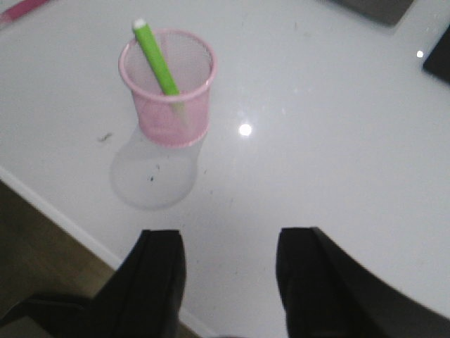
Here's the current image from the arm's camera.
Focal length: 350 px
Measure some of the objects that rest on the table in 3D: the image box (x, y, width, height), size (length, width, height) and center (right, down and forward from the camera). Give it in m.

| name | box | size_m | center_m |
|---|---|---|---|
| pink mesh cup | [119, 30, 98, 118] | [0.086, 0.083, 0.099] | [-0.054, -0.075, 0.360] |

